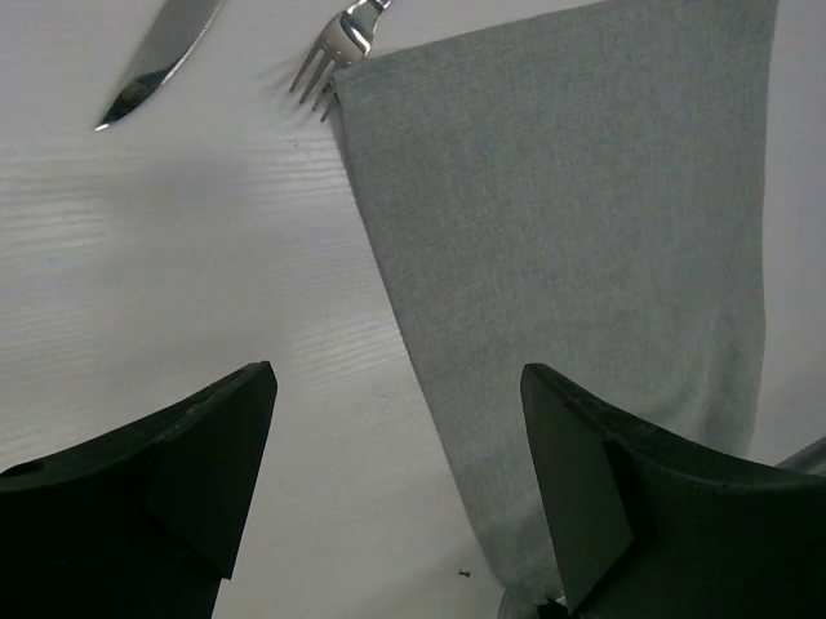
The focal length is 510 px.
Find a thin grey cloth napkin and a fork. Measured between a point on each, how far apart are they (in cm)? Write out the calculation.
Thin grey cloth napkin: pixel (558, 167), depth ~ 33.5 cm
Fork: pixel (342, 44), depth ~ 25.6 cm
Gap in the image plane ~ 13.8 cm
Depth gap = 33.5 - 25.6 = 7.9 cm
Distance = sqrt(gap in the image plane**2 + depth gap**2) = sqrt(13.8**2 + 7.9**2) = 15.9 cm
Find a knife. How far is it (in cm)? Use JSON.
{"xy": [182, 25], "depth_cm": 22.3}
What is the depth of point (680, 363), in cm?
43.7
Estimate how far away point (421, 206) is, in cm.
29.4
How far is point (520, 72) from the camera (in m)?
0.31
